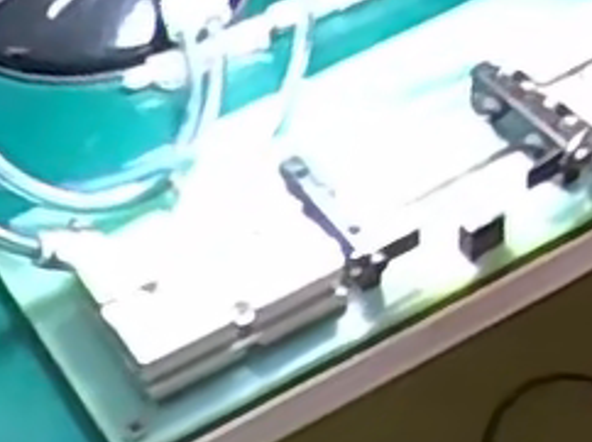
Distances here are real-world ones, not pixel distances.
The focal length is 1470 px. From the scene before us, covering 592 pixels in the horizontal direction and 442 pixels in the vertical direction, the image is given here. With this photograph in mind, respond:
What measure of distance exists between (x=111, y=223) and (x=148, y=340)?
0.075 meters

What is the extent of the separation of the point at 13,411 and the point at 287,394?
0.091 meters

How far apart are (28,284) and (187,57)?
121 millimetres

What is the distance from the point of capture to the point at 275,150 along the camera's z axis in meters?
0.527

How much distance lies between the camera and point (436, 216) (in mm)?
496

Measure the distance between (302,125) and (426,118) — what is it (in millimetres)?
47

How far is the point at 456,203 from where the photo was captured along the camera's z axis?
1.643 ft

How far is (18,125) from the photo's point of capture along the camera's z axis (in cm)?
59.4

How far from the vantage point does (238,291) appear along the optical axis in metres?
0.473

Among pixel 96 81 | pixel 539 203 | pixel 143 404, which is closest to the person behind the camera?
pixel 143 404

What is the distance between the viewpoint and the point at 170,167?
1.717 ft

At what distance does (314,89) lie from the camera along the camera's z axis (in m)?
0.560

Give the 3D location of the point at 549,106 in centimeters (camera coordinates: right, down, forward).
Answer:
(8.8, -4.0, 51.9)

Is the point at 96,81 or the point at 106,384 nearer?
the point at 106,384

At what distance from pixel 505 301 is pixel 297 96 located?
0.374 ft

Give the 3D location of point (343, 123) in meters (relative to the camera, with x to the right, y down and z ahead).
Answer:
(0.017, -0.036, 0.541)

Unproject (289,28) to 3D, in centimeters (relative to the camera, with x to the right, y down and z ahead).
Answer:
(-0.3, -7.8, 60.2)

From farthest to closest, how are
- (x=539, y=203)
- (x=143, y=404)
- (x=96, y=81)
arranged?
(x=96, y=81) → (x=539, y=203) → (x=143, y=404)

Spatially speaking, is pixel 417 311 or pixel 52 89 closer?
pixel 417 311

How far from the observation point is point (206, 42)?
582 mm

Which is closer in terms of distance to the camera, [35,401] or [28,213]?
[35,401]

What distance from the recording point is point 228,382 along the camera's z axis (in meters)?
0.472
